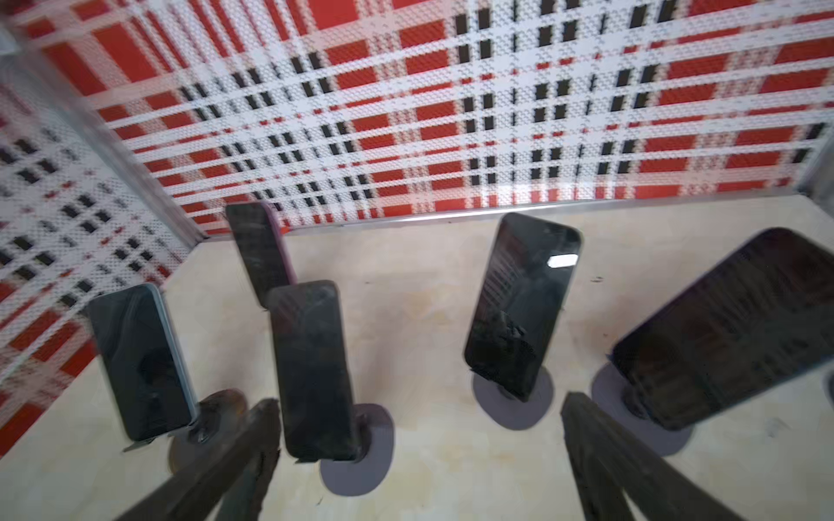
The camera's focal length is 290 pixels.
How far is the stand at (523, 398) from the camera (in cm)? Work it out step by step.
Real size ~ 7.9 cm
Edge pixels: (478, 403), (553, 396)
Size in the image = sqrt((553 - 478)**2 + (403 - 396)**2) = 75 px
Depth = focal length * real size / size in the image = 290 * 7.9 / 75 = 30.5 cm
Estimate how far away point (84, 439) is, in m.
0.401
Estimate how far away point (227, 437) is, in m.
0.074
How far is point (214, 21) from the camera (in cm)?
42.5
